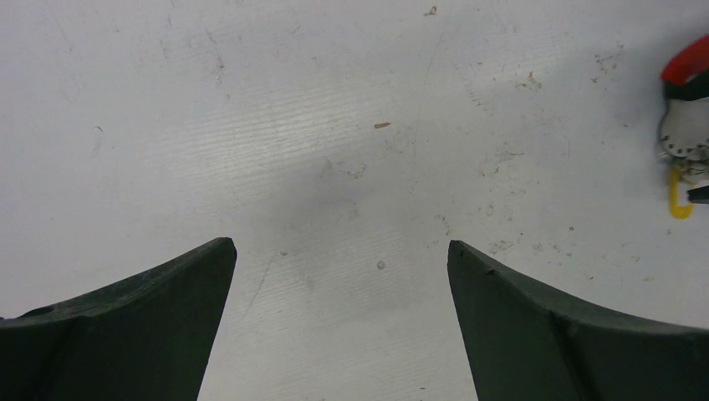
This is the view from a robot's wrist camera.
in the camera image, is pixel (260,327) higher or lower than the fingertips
Lower.
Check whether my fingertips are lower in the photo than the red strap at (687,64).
Yes.
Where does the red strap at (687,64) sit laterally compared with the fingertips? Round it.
28 cm to the right.
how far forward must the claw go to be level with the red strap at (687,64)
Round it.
19 cm.
